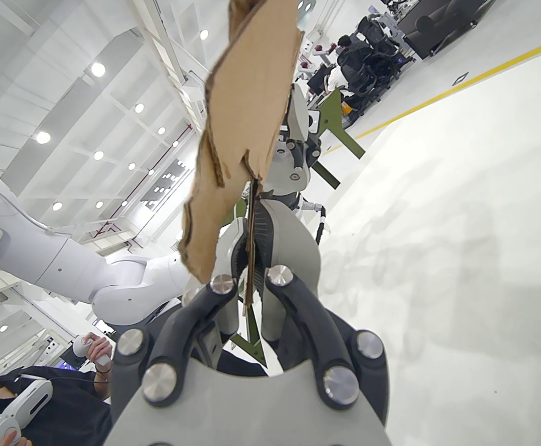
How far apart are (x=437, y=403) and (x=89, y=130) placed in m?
5.836

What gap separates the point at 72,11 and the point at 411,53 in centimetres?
520.0

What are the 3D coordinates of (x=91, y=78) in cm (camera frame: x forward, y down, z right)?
(355.6, -232.2, -289.2)

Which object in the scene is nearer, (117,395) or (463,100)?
(117,395)

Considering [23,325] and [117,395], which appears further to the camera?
[23,325]

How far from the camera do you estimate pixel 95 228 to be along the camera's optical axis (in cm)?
584.5

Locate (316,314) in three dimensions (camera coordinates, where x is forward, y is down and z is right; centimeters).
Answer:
(7.7, 2.9, 1.4)

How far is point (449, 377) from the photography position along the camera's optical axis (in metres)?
0.179

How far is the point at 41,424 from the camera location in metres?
0.573

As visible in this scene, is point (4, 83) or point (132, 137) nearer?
point (4, 83)

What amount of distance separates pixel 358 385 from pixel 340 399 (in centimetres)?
1.2

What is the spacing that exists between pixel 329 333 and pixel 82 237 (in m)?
7.338

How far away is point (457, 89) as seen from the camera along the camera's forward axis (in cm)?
209.6

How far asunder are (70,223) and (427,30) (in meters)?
7.841

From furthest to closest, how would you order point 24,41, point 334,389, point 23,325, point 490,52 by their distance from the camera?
point 23,325 → point 24,41 → point 490,52 → point 334,389

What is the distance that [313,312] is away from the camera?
7.8 cm

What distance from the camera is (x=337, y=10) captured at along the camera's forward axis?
5.115 metres

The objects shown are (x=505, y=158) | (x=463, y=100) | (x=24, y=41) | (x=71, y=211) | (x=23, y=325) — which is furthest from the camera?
(x=71, y=211)

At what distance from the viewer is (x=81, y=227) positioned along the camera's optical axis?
5.649m

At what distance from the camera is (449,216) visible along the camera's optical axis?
0.282 meters

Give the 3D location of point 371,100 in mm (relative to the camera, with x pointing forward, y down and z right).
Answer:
(4182, -2117, 1709)

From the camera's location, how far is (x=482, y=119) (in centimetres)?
34.1

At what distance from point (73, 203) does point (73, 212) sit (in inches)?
11.86
